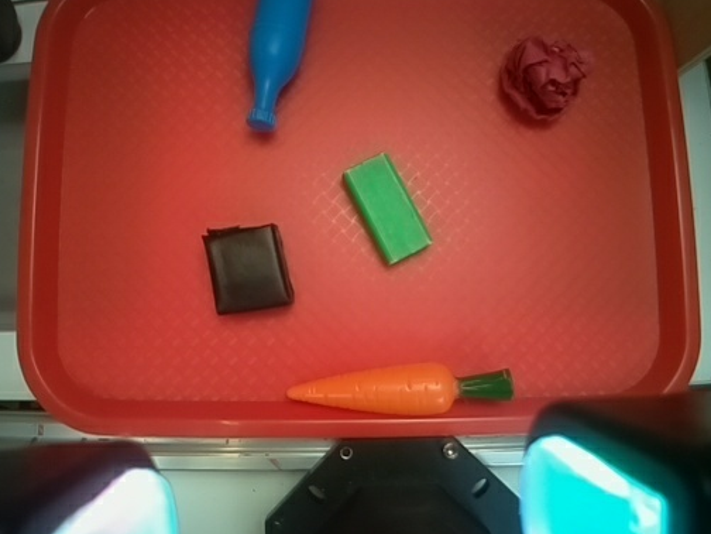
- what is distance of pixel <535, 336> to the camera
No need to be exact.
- 28 centimetres
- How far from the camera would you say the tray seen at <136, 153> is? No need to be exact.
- 28 centimetres
